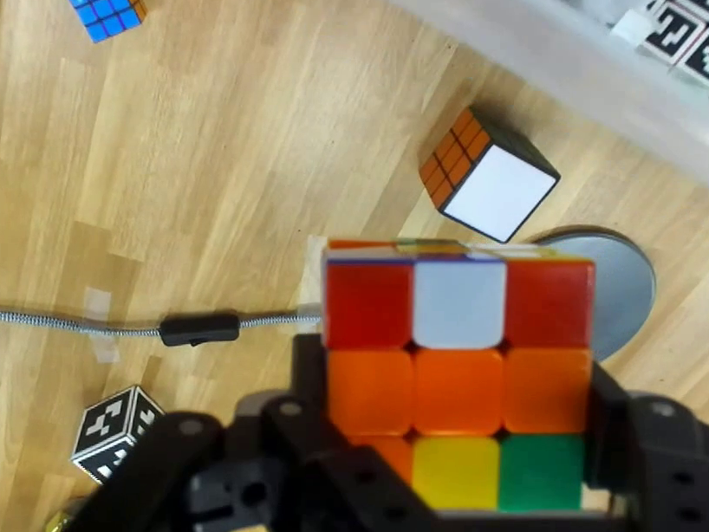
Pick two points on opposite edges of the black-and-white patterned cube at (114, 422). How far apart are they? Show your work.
True size ~ 7.3 cm
Edge pixels: (78, 466), (142, 390)
Size in pixels = sqrt((142 - 78)**2 + (466 - 390)**2) = 99 px
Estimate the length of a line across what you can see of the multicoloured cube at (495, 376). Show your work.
True size ~ 5.8 cm
Edge pixels: (327, 372), (589, 379)
Size in pixels = sqrt((589 - 327)**2 + (379 - 372)**2) = 262 px
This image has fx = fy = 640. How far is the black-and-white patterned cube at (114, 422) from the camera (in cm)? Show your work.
Depth = focal length * true size / size in pixels = 640 * 7.3 / 99 = 47.2 cm
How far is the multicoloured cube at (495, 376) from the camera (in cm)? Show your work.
Depth = focal length * true size / size in pixels = 640 * 5.8 / 262 = 14.2 cm
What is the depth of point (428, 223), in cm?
46.4
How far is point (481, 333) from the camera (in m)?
0.141
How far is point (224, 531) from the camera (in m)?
0.118
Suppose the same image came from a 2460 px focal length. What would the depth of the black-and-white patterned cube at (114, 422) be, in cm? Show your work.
Depth = focal length * true size / size in pixels = 2460 * 7.3 / 99 = 181.4 cm
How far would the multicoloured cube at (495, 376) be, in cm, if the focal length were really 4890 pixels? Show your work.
Depth = focal length * true size / size in pixels = 4890 * 5.8 / 262 = 108.3 cm
